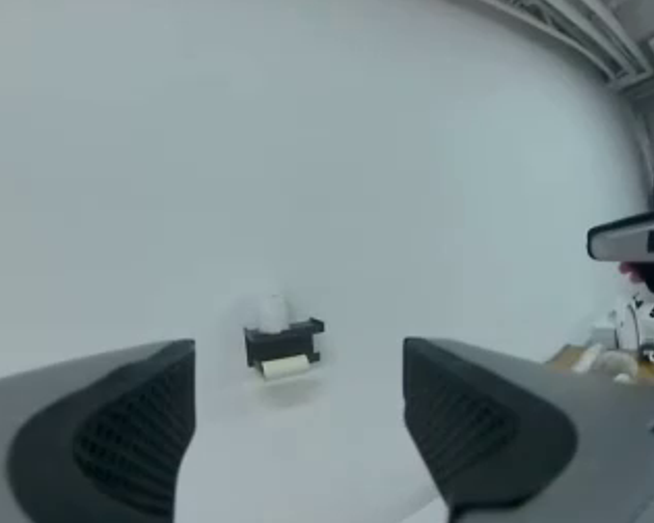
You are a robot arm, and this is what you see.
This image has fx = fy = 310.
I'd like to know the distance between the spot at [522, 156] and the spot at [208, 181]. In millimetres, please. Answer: 1355
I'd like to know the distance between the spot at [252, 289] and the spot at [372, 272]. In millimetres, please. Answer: 336
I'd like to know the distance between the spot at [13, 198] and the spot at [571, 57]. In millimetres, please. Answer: 3396
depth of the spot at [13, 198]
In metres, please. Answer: 0.495
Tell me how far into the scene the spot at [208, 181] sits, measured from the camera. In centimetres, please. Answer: 69.4
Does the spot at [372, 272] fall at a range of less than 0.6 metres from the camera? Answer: No
